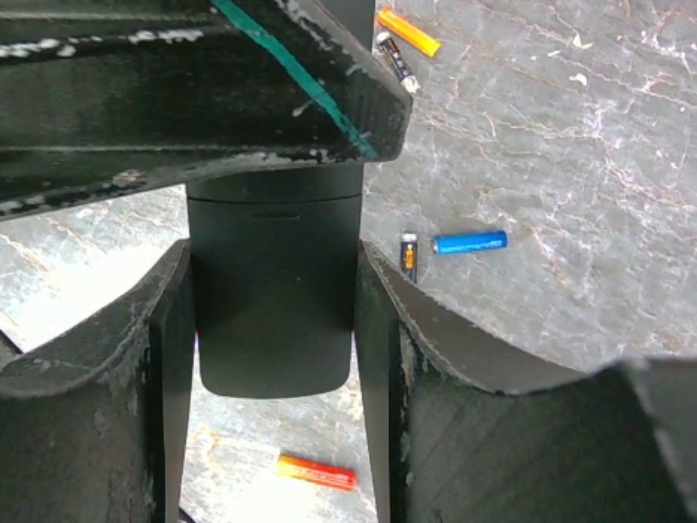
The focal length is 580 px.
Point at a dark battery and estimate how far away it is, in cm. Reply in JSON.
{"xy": [410, 240], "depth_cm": 34.0}
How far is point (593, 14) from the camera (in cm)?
37.0
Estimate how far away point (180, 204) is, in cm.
35.8
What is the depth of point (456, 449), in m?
0.058
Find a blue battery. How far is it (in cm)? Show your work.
Location: (486, 240)
Edge pixels: (432, 246), (507, 239)
Apparent size = √((507 - 432)² + (246 - 239)²) = 75 px
Real size ≈ 4.4 cm
Depth = focal length × real size / apparent size = 580 × 4.4 / 75 = 34.0 cm
